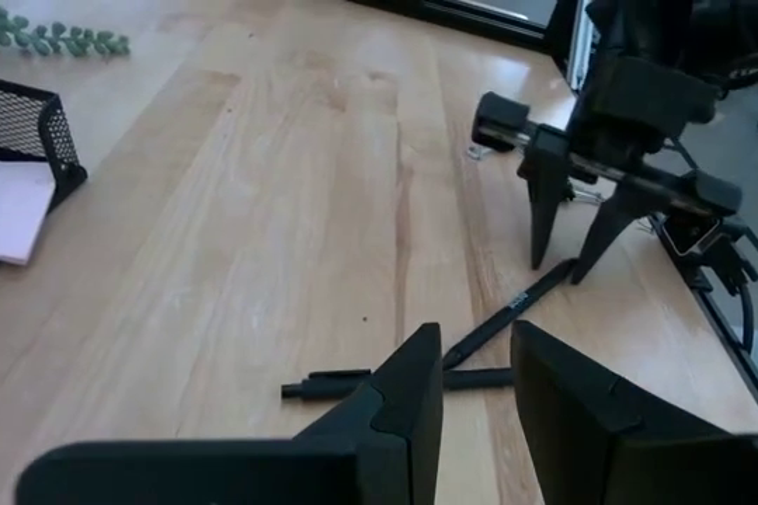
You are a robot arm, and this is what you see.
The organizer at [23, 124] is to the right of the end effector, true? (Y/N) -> N.
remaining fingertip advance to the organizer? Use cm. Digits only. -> 15.4
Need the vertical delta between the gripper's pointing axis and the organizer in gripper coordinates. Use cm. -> 4.0 up
